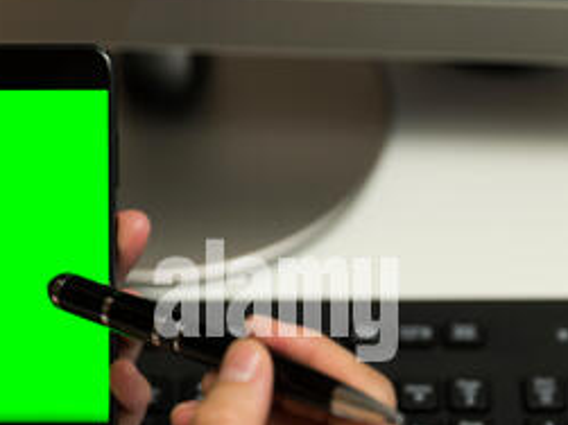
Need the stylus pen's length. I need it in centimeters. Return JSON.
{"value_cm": 12.9}

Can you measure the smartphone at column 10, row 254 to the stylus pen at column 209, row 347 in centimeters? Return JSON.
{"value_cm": 9.8}

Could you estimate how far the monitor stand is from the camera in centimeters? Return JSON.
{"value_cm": 70.8}

